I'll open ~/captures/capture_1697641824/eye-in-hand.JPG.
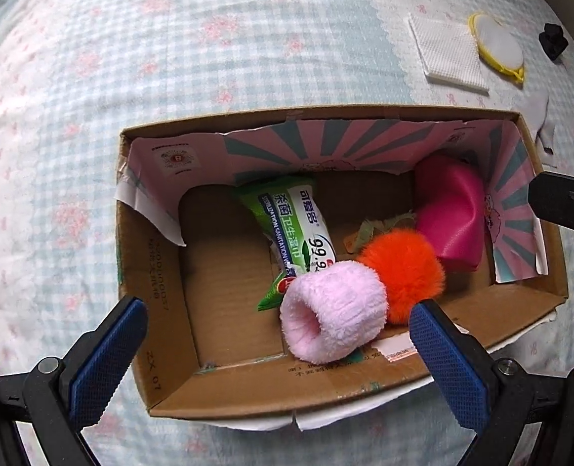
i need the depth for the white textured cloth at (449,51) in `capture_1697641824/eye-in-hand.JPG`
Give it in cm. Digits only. 31.0
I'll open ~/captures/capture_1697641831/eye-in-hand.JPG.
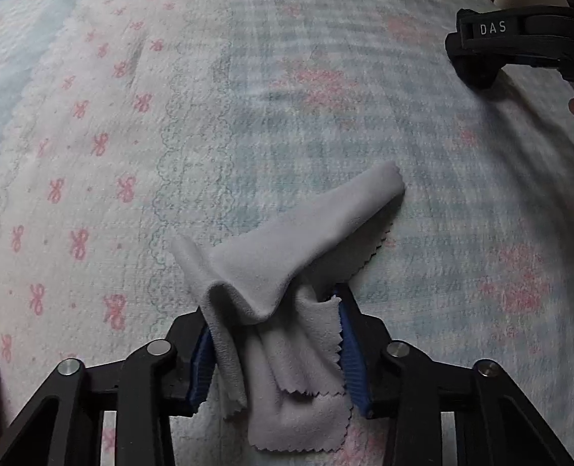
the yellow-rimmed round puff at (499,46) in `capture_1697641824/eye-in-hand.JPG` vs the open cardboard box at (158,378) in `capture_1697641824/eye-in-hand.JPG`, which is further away yellow-rimmed round puff
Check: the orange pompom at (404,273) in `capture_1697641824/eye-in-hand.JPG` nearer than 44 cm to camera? yes
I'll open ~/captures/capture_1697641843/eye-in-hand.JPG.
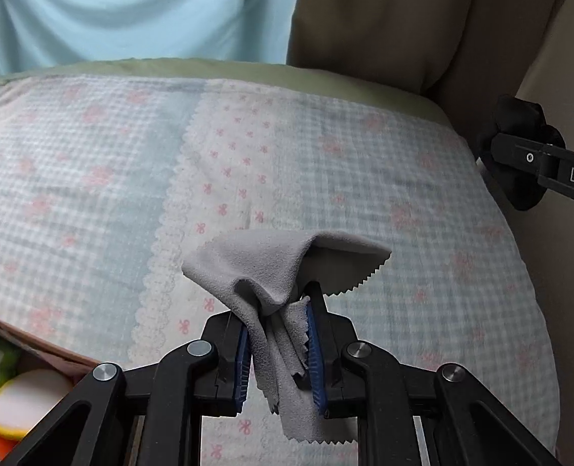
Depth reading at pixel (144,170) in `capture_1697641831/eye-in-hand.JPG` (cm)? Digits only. 14.3
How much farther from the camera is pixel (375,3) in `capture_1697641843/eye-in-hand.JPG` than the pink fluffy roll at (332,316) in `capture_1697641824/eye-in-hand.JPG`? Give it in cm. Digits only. 31.4
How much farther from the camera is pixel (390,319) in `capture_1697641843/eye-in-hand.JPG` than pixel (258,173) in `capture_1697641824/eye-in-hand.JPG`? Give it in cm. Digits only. 8.4
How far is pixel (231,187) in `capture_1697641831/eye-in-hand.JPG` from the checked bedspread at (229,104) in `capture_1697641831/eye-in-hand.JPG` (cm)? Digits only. 5.3
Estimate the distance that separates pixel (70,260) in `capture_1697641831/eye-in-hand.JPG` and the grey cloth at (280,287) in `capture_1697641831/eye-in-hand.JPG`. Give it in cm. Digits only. 10.3
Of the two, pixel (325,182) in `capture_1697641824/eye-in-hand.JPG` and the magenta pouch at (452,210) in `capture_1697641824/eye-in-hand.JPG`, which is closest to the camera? magenta pouch at (452,210) in `capture_1697641824/eye-in-hand.JPG`
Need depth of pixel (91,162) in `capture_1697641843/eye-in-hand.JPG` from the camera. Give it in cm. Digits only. 39.5
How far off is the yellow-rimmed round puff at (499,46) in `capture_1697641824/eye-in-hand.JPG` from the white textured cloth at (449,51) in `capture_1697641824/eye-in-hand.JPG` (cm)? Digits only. 10.3
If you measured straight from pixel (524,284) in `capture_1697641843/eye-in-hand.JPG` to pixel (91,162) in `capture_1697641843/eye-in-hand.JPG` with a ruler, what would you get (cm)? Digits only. 68.1
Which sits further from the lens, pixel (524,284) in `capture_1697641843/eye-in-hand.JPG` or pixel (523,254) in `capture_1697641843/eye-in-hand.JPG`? pixel (523,254) in `capture_1697641843/eye-in-hand.JPG`
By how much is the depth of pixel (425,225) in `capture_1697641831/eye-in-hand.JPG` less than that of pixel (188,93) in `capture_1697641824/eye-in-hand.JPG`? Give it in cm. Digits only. 14.3
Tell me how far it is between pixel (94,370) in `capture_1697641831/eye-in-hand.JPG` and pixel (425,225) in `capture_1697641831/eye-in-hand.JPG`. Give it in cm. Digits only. 14.3
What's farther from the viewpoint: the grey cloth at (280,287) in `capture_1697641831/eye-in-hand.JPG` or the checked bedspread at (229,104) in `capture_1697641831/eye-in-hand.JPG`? checked bedspread
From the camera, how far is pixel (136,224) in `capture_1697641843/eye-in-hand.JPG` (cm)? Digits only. 35.4
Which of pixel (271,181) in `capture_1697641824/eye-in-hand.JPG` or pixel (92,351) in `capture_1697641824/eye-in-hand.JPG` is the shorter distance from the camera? pixel (92,351) in `capture_1697641824/eye-in-hand.JPG`
